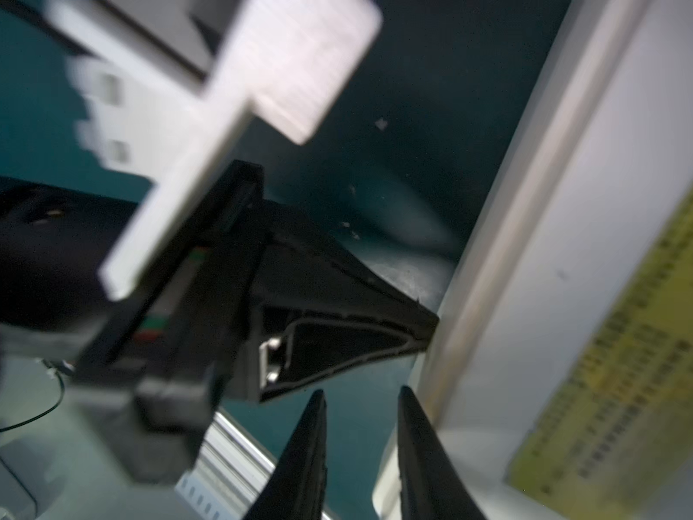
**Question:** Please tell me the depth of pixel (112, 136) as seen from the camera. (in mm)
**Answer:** 71

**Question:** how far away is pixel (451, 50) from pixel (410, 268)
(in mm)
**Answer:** 104

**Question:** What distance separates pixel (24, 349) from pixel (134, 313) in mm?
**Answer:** 41

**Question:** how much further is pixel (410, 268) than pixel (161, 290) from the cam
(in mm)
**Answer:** 93

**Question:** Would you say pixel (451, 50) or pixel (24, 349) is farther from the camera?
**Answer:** pixel (451, 50)

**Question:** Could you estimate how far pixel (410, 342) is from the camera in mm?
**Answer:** 111

